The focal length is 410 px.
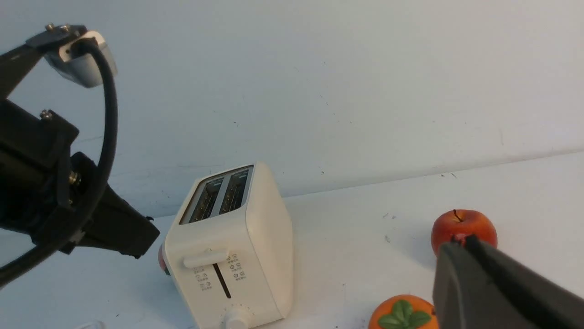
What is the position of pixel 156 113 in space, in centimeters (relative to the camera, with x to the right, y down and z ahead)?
(-31.3, -12.8, 90.1)

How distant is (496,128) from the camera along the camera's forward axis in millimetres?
773

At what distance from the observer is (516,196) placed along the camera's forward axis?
67.2 centimetres

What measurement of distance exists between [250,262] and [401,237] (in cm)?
27.9

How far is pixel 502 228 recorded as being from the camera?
24.13 inches

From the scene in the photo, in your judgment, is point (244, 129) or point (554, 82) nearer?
point (554, 82)

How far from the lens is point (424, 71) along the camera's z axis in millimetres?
750

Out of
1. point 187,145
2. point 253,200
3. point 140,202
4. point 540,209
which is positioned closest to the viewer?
point 253,200

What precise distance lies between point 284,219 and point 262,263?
0.174 meters

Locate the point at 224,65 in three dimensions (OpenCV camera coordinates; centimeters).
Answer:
(-15.0, -21.2, 81.9)

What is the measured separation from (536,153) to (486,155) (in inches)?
3.43

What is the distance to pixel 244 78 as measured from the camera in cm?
82.4

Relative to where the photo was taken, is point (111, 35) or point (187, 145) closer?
point (111, 35)

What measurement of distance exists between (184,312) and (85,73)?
46.2 centimetres

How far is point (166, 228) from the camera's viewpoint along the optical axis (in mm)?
932

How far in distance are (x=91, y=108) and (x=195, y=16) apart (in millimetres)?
322

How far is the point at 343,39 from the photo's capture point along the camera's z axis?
2.462ft

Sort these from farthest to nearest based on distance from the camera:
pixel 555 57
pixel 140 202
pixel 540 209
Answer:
pixel 140 202 → pixel 555 57 → pixel 540 209

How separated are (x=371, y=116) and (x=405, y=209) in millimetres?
196

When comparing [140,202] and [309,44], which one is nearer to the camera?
[309,44]

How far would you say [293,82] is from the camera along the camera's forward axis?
80.7 cm

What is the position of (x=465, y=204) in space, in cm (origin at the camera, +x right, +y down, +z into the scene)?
(27.7, 5.3, 70.0)

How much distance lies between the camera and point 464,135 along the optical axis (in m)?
0.792
